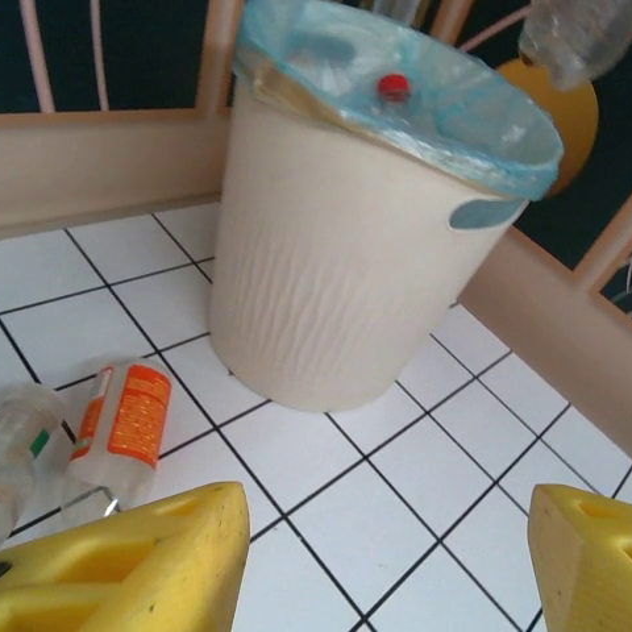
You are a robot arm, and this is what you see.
1. If the gripper's fingertips can travel only 800 mm, is the orange-labelled bottle out of reach?
A: Yes
B: No
B
2. If the gripper's fingertips can go 470 mm, is the bin at x=345, y=237 close enough to reach in a straight line?
A: Yes
B: No
A
